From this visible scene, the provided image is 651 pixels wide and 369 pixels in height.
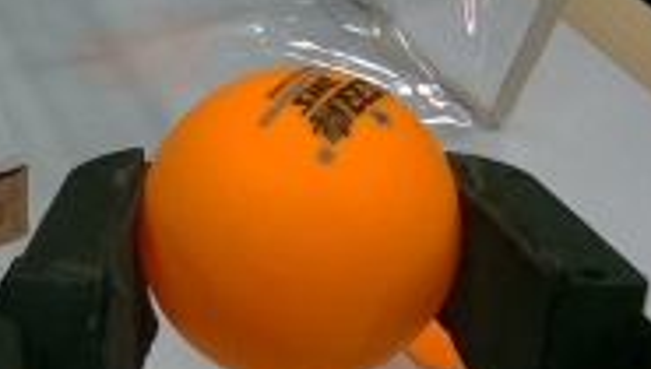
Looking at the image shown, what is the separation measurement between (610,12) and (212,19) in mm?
256

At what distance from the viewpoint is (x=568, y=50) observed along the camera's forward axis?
0.415m

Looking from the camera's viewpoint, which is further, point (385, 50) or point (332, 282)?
point (385, 50)

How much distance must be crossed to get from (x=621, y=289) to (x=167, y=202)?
0.136 feet

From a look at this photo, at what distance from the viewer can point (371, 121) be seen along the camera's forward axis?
0.244 ft

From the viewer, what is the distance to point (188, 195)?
72 millimetres

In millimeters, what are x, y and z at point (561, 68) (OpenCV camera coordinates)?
(117, -59, 403)

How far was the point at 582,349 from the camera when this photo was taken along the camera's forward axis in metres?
0.070

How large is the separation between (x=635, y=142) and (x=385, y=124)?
1.089 feet

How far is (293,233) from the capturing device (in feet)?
0.227

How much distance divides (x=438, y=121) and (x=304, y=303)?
0.970 ft

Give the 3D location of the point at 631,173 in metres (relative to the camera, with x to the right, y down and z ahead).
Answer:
(0.135, -0.005, 0.362)

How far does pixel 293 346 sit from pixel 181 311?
0.040 ft

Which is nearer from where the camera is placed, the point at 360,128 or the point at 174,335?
the point at 360,128

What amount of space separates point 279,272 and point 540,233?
2.5 cm

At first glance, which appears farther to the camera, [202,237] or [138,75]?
[138,75]

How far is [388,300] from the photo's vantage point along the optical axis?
0.246 ft

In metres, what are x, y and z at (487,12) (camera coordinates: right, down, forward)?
(0.084, -0.091, 0.415)

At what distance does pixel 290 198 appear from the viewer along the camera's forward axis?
69 mm

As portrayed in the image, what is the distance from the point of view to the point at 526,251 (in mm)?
74

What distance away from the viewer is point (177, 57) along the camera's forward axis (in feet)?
1.147

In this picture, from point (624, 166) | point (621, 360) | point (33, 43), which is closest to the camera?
point (621, 360)

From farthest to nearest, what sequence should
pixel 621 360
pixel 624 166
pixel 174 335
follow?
pixel 624 166 → pixel 174 335 → pixel 621 360
